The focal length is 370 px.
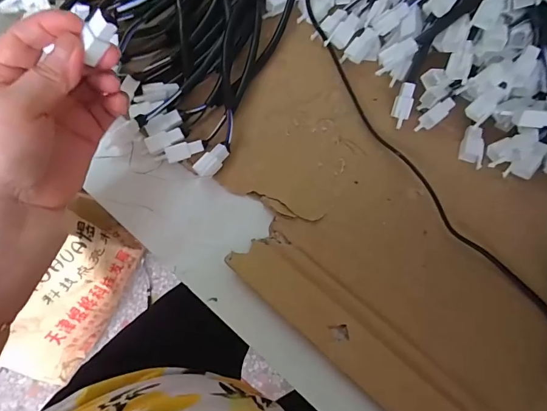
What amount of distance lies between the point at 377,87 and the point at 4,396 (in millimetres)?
1120

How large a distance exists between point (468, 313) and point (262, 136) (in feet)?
0.688

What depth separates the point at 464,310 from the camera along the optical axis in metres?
0.274

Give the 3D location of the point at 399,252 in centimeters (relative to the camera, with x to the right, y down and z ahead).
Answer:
(9.8, 3.6, 29.0)

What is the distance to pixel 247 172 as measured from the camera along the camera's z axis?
30.8cm

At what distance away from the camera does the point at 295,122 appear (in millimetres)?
325

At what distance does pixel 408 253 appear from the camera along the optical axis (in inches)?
11.37

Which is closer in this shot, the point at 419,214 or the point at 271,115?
the point at 419,214

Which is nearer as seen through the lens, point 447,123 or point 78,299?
point 447,123

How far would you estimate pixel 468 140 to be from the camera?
1.040 feet

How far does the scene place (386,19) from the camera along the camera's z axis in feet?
1.085

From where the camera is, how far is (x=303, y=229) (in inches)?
11.51

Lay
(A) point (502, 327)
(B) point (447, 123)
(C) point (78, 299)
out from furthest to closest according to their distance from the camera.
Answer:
(C) point (78, 299) → (B) point (447, 123) → (A) point (502, 327)

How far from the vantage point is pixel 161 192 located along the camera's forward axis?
11.97 inches

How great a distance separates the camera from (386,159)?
311 mm

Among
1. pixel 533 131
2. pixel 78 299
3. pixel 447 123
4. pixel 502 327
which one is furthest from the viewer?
pixel 78 299

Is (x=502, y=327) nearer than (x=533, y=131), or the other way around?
(x=502, y=327)

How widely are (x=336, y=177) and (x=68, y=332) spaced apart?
82.9 cm

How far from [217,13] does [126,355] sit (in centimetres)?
41.3

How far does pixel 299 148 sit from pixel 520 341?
0.216 m

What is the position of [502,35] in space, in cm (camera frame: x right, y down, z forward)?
(18.9, -14.0, 30.1)

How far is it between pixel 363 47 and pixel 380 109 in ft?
0.202

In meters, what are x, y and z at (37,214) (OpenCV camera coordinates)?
(-0.137, 0.005, 0.216)
